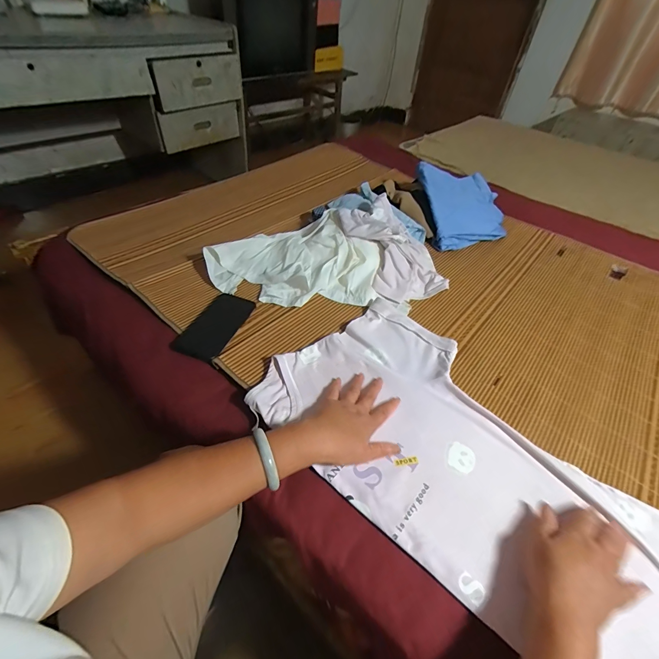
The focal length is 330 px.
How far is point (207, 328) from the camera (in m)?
0.62
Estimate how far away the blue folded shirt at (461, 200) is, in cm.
99.0
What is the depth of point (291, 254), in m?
0.71
